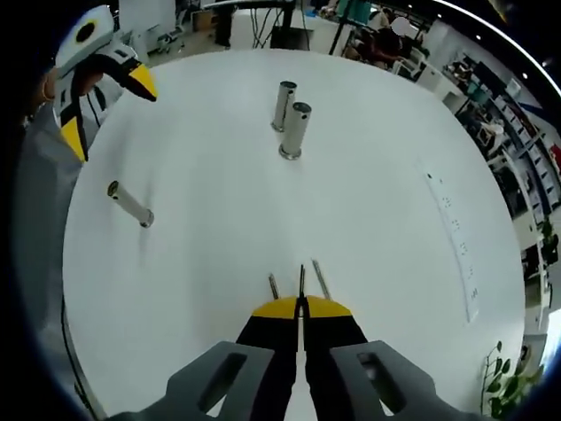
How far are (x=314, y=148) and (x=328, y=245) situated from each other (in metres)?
0.12

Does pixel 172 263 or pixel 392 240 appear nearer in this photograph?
pixel 172 263

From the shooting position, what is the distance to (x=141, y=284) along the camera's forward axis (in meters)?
0.13

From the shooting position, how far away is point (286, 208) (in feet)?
0.60

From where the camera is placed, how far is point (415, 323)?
14.2cm

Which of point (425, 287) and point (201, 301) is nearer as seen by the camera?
point (201, 301)

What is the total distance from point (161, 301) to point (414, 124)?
0.52 metres

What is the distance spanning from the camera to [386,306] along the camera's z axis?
15.0 centimetres

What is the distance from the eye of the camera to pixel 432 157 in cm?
27.0

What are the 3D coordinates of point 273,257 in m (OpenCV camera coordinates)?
(-0.006, 0.041, 0.161)

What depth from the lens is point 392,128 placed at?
28.0 centimetres

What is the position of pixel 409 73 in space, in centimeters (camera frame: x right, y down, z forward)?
(220.7, -245.2, 202.1)

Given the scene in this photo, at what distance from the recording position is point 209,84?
270 millimetres

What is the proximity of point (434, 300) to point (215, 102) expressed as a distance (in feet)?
1.36

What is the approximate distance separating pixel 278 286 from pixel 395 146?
0.907 feet

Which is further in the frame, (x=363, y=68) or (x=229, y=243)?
(x=363, y=68)

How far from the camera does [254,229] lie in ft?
0.56

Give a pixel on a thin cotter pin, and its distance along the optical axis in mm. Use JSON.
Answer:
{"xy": [301, 276], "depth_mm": 153}
